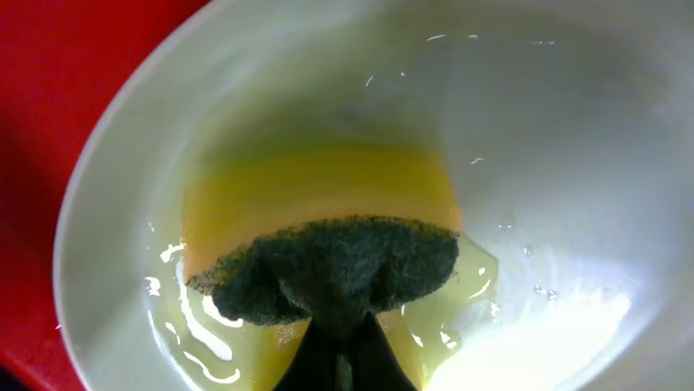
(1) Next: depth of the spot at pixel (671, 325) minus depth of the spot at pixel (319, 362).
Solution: about 4.2 cm
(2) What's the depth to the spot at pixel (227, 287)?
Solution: about 7.7 cm
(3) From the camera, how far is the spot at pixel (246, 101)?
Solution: about 7.3 cm
